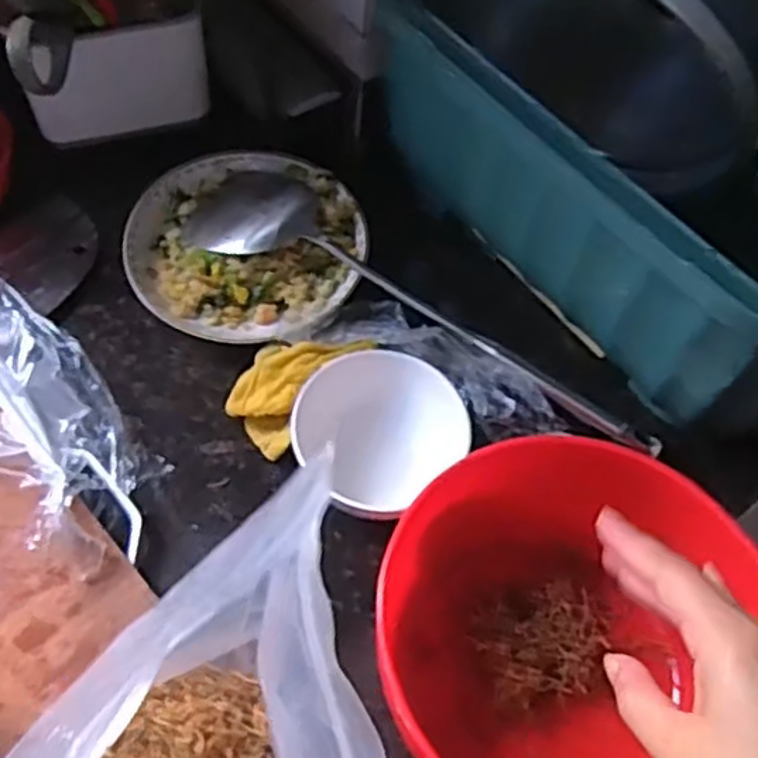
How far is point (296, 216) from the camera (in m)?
0.575
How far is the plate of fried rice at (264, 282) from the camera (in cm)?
63.3
